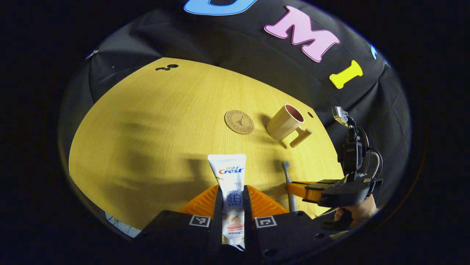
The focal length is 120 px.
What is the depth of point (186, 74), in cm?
35.9
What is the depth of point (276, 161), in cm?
28.6
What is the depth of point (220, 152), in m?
0.237
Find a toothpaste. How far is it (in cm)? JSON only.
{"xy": [227, 164], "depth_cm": 11.1}
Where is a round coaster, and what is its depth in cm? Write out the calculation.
Location: (239, 122)
Endpoints: (225, 113), (252, 130)
Size in the image = √((252 - 225)² + (130 - 113)²) = 32 px
Physical size ≈ 8.9 cm
Distance = focal length × physical size / size in the image = 120 × 8.9 / 32 = 33.4 cm
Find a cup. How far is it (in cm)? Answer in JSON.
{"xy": [286, 122], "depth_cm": 28.4}
